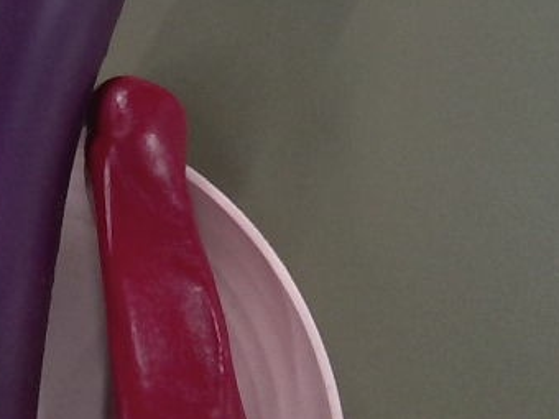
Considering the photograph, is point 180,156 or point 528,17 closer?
point 180,156

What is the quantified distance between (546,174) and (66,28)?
160mm

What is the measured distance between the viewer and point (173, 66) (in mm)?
241

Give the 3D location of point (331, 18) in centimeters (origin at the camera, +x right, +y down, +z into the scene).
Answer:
(1.7, -6.2, 25.0)

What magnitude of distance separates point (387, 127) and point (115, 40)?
9.2 cm

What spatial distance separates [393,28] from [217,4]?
0.191 feet

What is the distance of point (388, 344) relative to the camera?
0.24 m

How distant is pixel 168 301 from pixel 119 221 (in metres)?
0.02

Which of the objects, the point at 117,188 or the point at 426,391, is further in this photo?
the point at 426,391

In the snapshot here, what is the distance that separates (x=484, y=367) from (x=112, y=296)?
0.391 ft

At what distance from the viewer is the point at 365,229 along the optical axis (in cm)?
24.5

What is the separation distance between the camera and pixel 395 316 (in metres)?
0.24

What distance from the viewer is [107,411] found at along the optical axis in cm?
22.3

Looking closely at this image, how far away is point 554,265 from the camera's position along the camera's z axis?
25.2cm

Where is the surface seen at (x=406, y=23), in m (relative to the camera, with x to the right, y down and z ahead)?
(0.042, -0.061, 0.253)

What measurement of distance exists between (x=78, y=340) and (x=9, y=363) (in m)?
0.05

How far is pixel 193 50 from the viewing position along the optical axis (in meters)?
0.24

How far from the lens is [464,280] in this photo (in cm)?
24.7

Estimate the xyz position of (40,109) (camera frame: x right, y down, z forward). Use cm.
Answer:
(-5.5, -2.3, 17.2)

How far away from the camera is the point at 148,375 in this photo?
0.19 m
